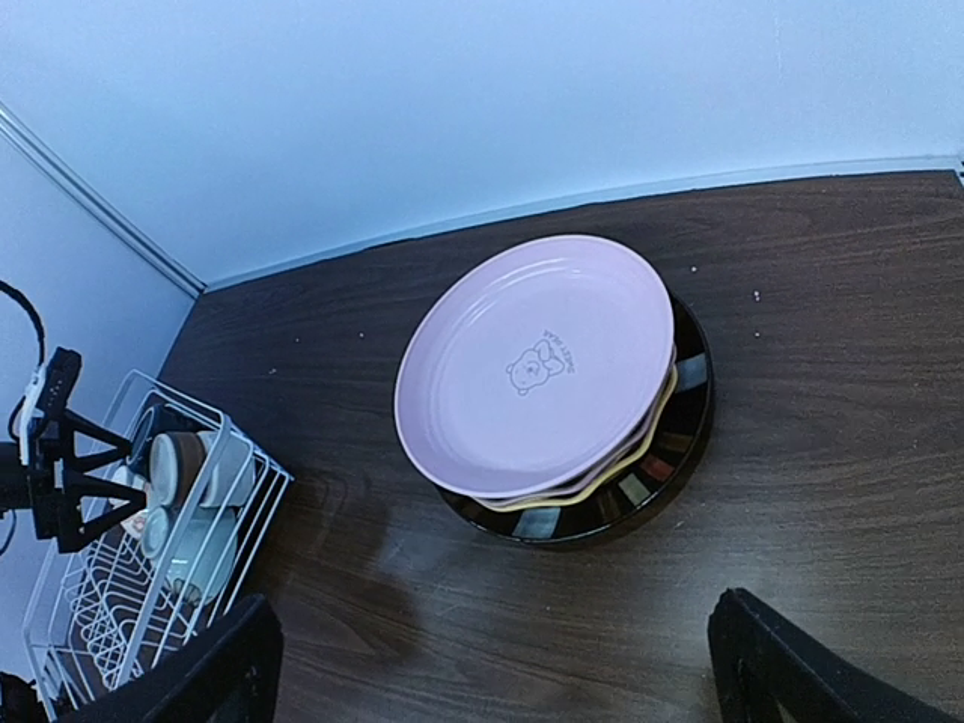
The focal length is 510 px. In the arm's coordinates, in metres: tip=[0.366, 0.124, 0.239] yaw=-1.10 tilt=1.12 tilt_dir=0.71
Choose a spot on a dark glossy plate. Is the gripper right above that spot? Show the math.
Dark glossy plate: at (684, 425)
Where the gripper would land: (666, 657)
Error right in the picture ≈ 0.037 m
Error up in the picture ≈ 0.136 m
Picture right, in the arm's axes = (cos(yaw), sin(yaw)) = (cos(-1.10), sin(-1.10)) = (0.454, -0.891)
Picture up, in the arm's axes = (-sin(yaw), cos(yaw)) = (0.891, 0.454)
Move = error right * picture right + error up * picture up = 0.037 * (0.454, -0.891) + 0.136 * (0.891, 0.454) = (0.138, 0.029) m
New position = tip + move = (0.366, 0.124) + (0.138, 0.029) = (0.504, 0.153) m
Length of the move = sqrt(0.138^2 + 0.029^2) = 0.141 m
Lined up (within 0.02 m)? 0.141 >= 0.02, so no
